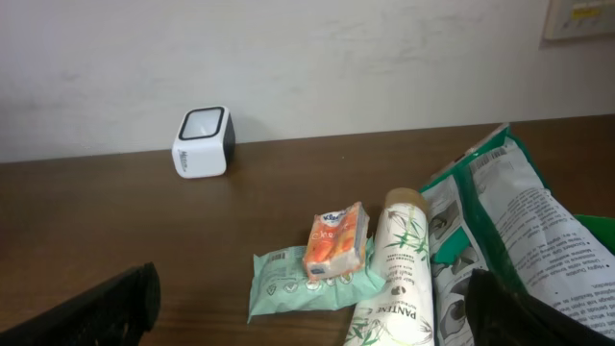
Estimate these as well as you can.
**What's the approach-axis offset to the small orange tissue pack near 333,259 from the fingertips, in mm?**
127 mm ahead.

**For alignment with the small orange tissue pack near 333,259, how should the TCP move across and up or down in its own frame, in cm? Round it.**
Shift 2 cm right and 10 cm down.

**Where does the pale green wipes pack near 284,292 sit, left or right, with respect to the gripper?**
I'm going with left.

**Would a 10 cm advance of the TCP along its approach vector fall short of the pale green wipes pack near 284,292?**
Yes

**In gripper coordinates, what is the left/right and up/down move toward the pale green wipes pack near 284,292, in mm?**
The gripper should go 18 mm left and 132 mm down.

